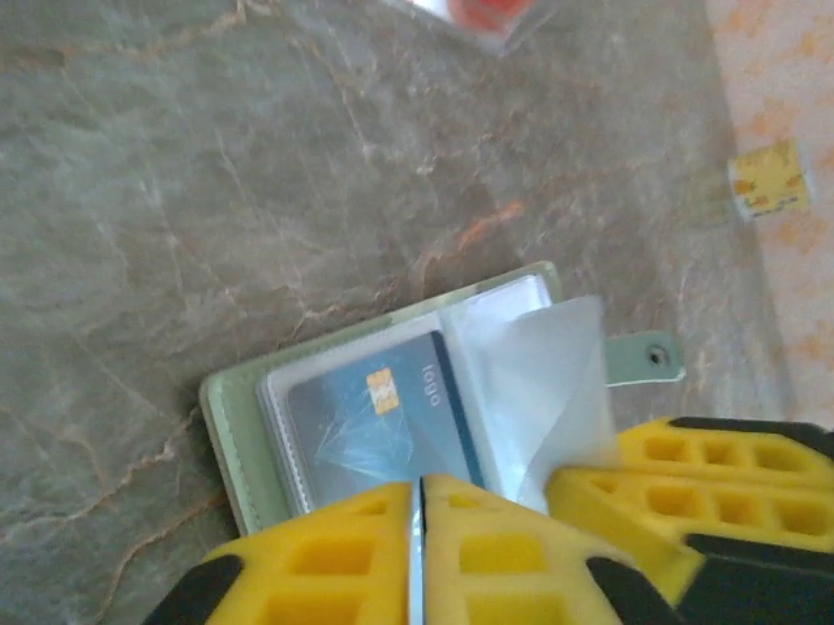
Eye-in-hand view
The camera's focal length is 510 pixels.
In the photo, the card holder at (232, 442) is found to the left of the gripper.
